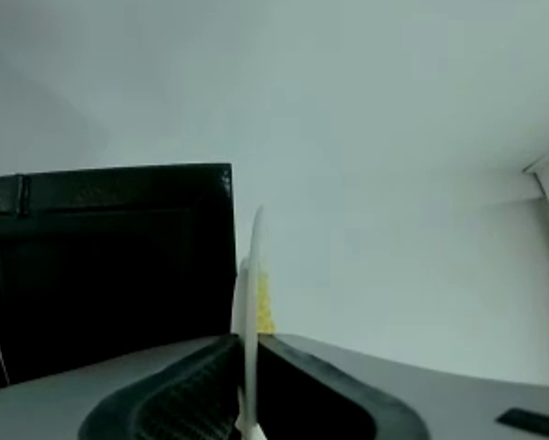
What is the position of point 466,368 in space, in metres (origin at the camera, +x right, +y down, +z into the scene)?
(0.765, 0.594, 0.952)

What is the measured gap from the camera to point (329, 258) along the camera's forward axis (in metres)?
0.962

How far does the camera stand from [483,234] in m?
1.155

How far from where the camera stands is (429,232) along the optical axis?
3.550 feet

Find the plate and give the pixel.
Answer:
(249, 262)

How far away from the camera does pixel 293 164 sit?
899 mm

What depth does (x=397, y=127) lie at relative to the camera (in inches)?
31.74

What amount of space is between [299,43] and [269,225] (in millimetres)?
582

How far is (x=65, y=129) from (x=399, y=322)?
1.198 meters

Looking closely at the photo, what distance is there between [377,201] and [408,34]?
65.1 cm

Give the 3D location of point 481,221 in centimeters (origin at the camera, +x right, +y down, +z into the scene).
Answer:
(96.6, 2.3, 117.1)

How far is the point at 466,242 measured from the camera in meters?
1.118

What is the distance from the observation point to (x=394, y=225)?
105.2cm

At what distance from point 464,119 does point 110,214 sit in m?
1.054

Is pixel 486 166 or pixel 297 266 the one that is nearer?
pixel 297 266

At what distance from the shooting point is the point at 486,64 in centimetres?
59.2

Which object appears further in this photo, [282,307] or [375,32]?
[282,307]

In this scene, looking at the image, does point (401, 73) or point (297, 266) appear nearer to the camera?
point (401, 73)
